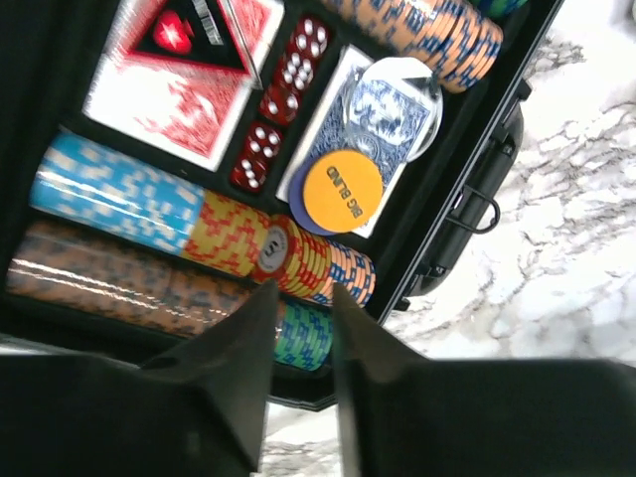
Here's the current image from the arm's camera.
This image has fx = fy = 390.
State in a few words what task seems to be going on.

Packing or unpacking a poker set

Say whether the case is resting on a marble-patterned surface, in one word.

Yes

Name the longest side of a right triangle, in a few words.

The hypotenuse

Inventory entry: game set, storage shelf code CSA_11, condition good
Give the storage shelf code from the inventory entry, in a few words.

CSA_11

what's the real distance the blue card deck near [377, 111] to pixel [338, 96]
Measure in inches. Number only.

0.9

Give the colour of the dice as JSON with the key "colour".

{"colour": "red"}

